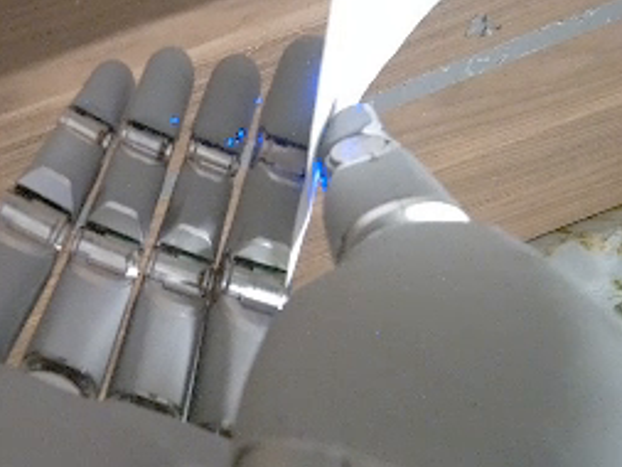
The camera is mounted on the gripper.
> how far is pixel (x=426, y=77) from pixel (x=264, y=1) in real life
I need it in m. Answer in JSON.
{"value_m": 0.147}
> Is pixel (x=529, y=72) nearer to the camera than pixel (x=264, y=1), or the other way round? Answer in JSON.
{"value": "pixel (x=264, y=1)"}
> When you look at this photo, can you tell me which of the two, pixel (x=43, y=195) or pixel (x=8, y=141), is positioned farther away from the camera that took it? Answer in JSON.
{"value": "pixel (x=8, y=141)"}
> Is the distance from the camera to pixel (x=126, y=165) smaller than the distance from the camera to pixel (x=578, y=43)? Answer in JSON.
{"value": true}
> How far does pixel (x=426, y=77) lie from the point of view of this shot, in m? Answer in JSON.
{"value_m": 0.418}
